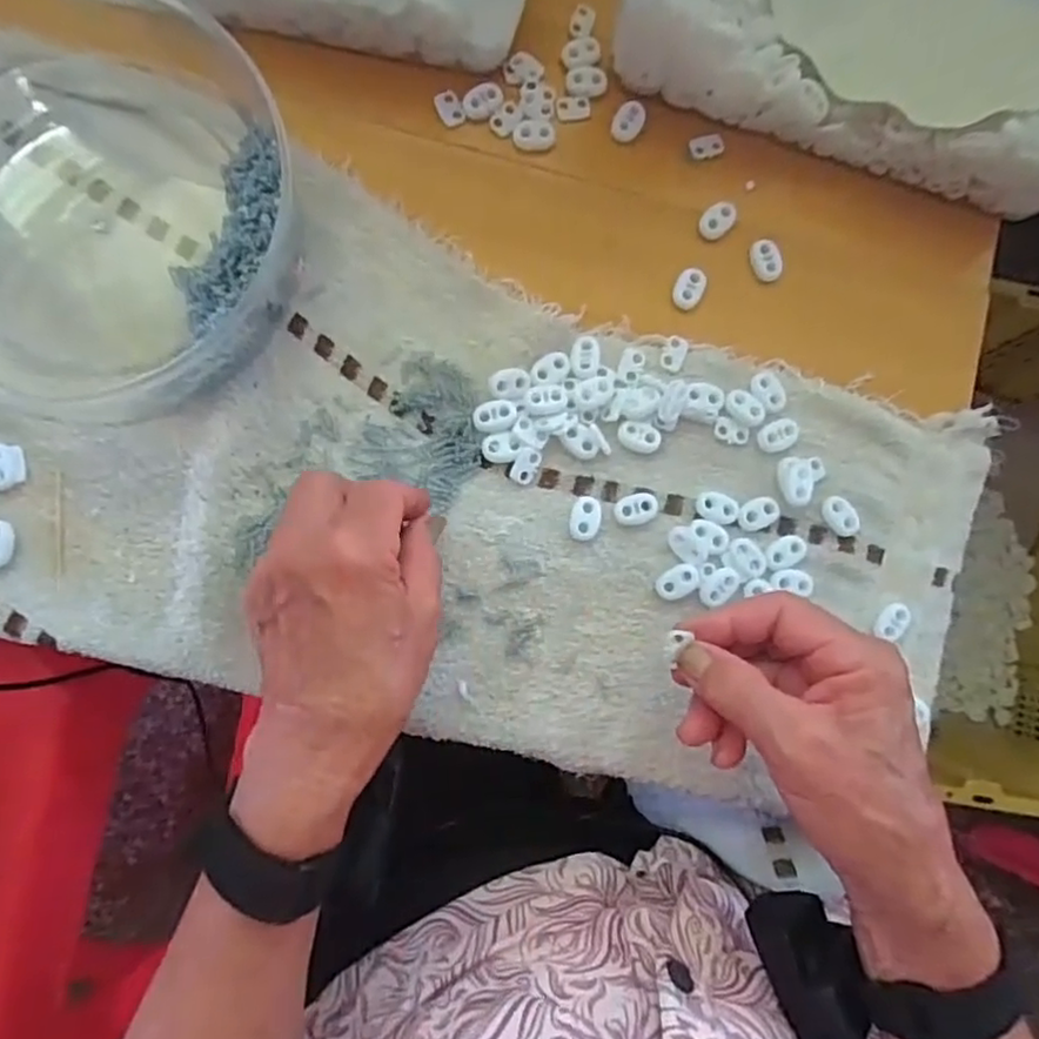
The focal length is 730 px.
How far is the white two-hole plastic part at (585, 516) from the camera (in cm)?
37.2
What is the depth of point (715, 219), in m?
0.396
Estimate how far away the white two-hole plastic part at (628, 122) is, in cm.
39.9
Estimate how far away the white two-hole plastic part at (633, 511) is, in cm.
37.4
